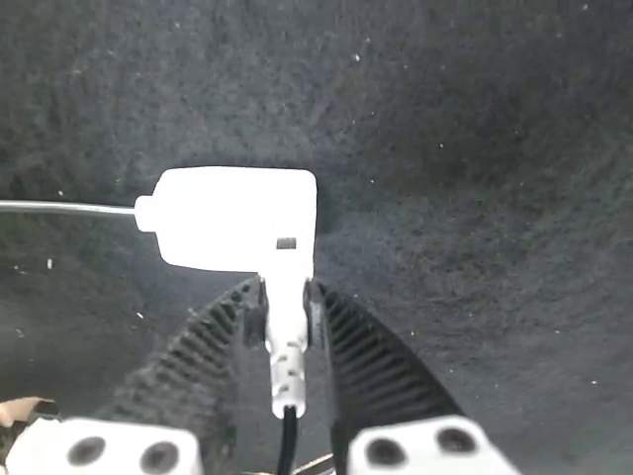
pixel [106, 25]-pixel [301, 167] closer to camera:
pixel [106, 25]
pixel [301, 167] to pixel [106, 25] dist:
2.6 inches
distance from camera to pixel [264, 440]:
9.7 inches
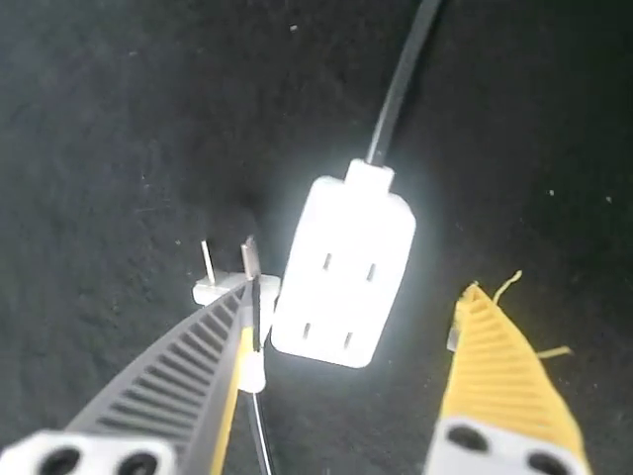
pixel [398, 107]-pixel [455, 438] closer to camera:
pixel [455, 438]
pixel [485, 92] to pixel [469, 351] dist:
2.6 inches
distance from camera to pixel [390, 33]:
4.4 inches
